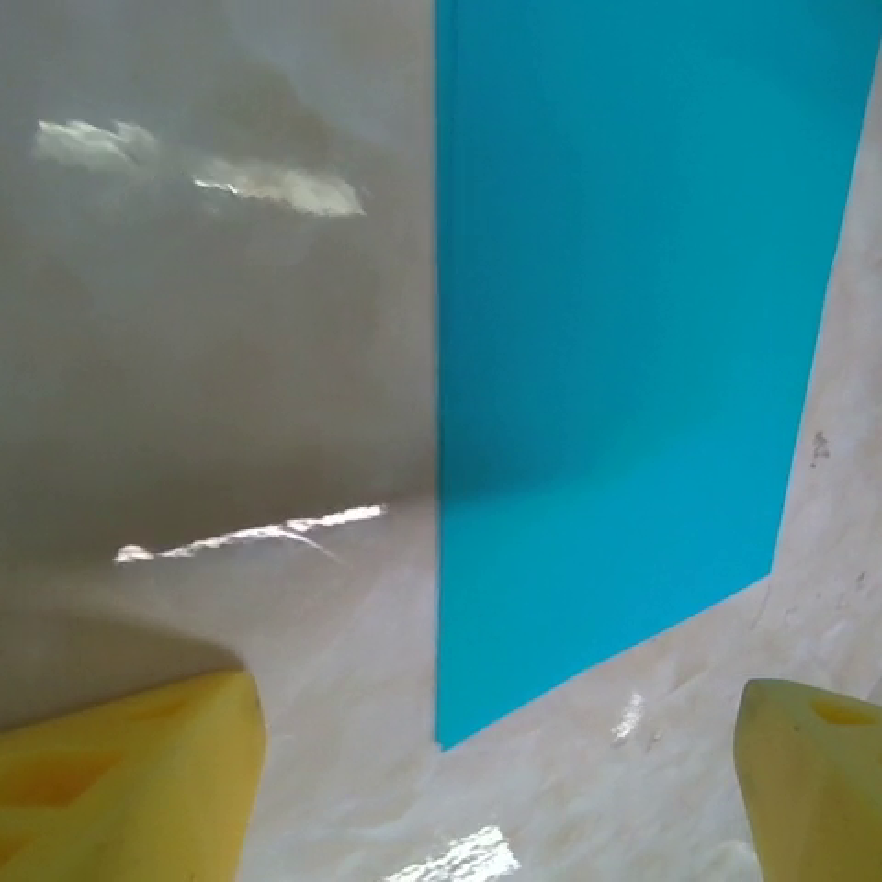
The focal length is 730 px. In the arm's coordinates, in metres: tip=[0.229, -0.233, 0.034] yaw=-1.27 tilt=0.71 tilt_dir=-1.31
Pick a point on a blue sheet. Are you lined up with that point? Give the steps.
Blue sheet: at (647, 157)
Where the gripper would land if it went straight down: (405, 623)
Error right in the image ≈ 0.046 m
Error up in the image ≈ 0.062 m
Image right, in the arm's axes = (cos(yaw), sin(yaw)) = (cos(-1.27), sin(-1.27)) = (0.296, -0.955)
Image up, in the arm's axes = (-sin(yaw), cos(yaw)) = (0.955, 0.296)
Move = error right × image right + error up × image up = 0.046 × (0.296, -0.955) + 0.062 × (0.955, 0.296) = (0.073, -0.026) m
Goal = tip + move = (0.229, -0.233) + (0.073, -0.026) = (0.302, -0.259) m
Length of the move = √(0.073² + (-0.026)²) = 0.077 m
Lined up (within 0.02 m)? 0.077 ≥ 0.02, so no
